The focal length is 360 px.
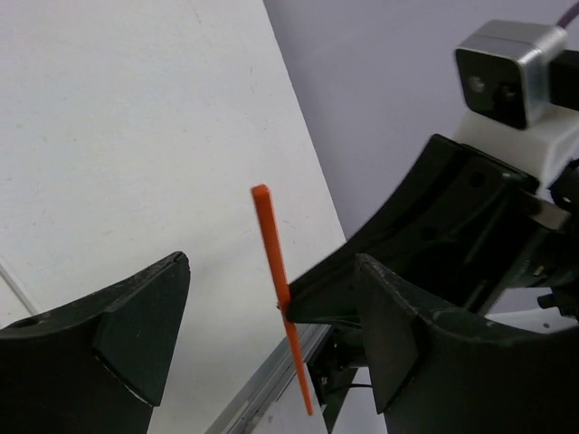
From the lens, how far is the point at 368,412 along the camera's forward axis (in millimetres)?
662

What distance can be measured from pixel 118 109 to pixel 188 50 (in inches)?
6.89

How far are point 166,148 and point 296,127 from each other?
0.378 m

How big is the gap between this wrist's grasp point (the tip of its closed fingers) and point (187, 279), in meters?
0.036

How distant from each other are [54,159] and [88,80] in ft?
0.302

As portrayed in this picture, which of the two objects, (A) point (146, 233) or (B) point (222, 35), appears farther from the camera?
(B) point (222, 35)

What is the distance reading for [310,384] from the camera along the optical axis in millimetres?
506

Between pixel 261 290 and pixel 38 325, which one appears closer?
pixel 38 325

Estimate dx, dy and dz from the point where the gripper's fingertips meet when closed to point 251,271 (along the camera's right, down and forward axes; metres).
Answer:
(-0.035, 0.050, 0.315)

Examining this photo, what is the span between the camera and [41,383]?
6.1cm

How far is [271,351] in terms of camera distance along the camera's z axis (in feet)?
1.496

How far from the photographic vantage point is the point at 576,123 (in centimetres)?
16.0

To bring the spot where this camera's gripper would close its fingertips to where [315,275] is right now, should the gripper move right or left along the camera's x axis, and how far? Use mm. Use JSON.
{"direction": "right", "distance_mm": 22}

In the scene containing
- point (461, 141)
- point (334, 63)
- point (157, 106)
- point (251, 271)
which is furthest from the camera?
point (334, 63)

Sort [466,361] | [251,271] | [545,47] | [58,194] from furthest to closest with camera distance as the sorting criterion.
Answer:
1. [251,271]
2. [58,194]
3. [545,47]
4. [466,361]

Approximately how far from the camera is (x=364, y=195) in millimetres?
809

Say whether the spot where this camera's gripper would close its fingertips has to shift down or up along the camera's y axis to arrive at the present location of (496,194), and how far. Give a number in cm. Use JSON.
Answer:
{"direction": "up", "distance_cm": 2.8}

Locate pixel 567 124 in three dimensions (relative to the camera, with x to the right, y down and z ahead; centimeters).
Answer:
(13.1, -4.4, 16.1)

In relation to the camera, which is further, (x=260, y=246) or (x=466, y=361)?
(x=260, y=246)

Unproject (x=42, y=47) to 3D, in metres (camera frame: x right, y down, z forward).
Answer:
(-0.201, -0.145, 0.294)

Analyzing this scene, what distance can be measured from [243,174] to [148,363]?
0.413m

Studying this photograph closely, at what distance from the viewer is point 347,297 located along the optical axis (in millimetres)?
180

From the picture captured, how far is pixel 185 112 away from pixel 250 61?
0.240 m

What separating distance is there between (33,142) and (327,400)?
0.499 meters

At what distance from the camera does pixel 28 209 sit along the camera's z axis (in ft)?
0.831

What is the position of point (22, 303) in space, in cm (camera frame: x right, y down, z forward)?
(-17.5, 5.6, 23.5)

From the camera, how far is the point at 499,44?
0.528 ft
